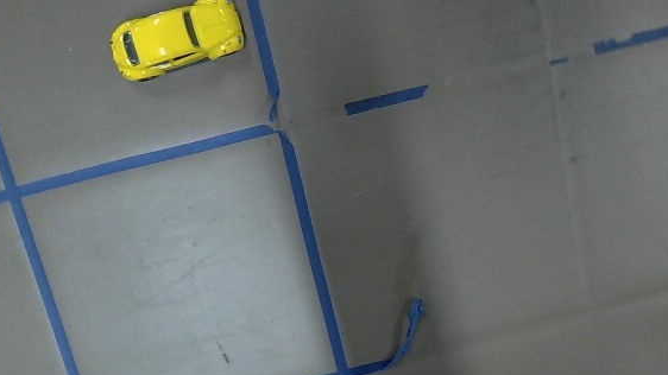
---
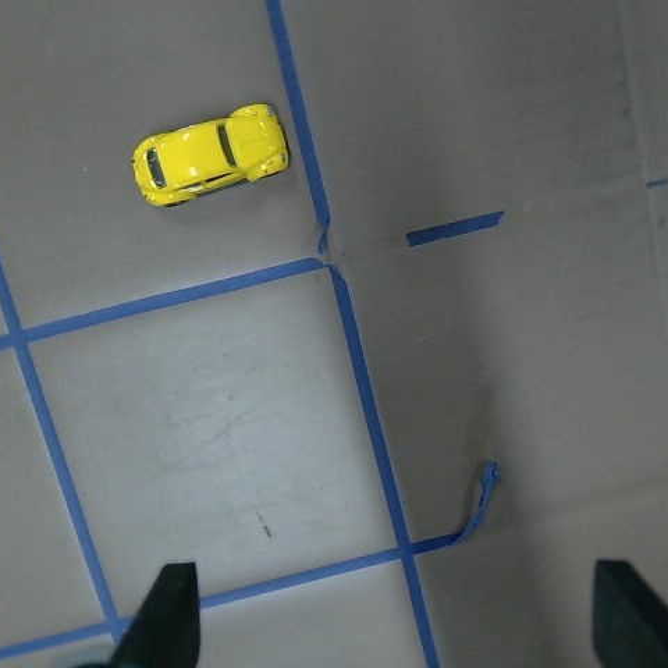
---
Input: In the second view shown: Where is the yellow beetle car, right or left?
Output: left
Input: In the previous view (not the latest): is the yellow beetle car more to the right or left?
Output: left
